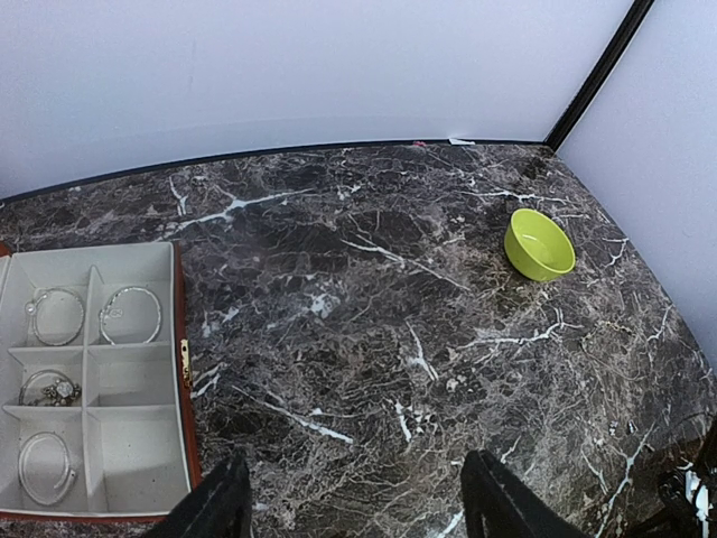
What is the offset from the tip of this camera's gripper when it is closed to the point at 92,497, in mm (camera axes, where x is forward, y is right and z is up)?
(107, -187, -108)

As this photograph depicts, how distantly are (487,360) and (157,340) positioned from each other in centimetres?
34.4

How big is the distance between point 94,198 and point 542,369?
0.583 metres

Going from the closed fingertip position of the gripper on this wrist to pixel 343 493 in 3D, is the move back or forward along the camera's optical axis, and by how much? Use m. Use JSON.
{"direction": "forward", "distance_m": 0.195}

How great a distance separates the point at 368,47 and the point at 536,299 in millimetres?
414

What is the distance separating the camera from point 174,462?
0.262 meters

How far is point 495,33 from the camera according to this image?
519 mm

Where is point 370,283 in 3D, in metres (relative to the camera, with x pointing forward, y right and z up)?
(0.427, 0.023, -0.014)

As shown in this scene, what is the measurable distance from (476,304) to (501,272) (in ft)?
0.256

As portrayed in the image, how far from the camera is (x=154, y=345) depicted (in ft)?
0.926

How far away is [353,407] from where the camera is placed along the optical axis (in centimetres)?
33.8

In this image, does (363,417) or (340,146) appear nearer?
(363,417)

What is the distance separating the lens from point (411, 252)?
47.2 cm

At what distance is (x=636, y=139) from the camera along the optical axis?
669 millimetres

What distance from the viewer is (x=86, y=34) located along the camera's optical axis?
28.4cm

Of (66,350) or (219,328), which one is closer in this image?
(66,350)

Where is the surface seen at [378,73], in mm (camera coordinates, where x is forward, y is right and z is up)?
(509, 42, 286)

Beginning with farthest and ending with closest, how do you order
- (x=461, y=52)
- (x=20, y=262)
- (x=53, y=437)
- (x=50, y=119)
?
(x=461, y=52)
(x=50, y=119)
(x=20, y=262)
(x=53, y=437)

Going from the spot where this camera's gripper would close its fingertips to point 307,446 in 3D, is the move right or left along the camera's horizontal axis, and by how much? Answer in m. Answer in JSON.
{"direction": "left", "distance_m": 0.038}

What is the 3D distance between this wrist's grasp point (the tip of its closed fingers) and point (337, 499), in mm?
236

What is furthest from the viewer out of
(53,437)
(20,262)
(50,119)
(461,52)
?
(461,52)

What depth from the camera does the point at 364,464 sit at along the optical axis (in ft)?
1.010

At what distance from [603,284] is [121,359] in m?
0.686

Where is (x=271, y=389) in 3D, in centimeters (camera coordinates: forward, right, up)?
(32.8, -6.9, -10.6)

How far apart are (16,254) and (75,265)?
6.3cm

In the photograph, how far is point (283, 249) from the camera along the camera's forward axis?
423 mm
